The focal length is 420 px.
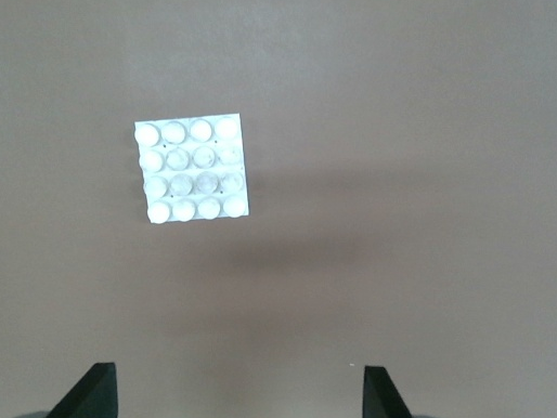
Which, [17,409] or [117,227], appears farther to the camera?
[17,409]

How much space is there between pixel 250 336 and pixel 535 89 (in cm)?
49.0

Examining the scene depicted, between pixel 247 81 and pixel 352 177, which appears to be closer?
pixel 247 81

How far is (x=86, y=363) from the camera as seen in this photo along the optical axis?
59.4 centimetres

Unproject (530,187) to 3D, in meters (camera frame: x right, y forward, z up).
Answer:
(0.331, 0.554, 0.028)

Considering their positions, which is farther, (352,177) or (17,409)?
(17,409)

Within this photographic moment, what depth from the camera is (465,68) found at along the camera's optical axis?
513mm

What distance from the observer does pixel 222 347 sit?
59.5 centimetres

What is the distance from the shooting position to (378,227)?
56.0cm

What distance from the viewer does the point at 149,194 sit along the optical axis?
0.523 meters

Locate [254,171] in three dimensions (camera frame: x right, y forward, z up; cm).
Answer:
(-3.1, 53.6, 4.7)

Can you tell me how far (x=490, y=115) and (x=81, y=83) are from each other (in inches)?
19.75

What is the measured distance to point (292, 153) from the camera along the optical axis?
1.743 feet

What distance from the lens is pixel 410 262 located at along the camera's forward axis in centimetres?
57.4

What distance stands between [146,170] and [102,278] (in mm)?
169

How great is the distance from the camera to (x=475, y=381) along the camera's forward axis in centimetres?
62.7

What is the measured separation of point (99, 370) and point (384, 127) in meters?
0.459

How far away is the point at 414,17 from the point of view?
49.6 cm

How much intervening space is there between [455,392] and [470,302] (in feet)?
0.498

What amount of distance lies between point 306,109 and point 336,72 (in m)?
0.057

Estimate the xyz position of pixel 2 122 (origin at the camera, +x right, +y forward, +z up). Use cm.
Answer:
(-33.8, 50.7, 10.6)
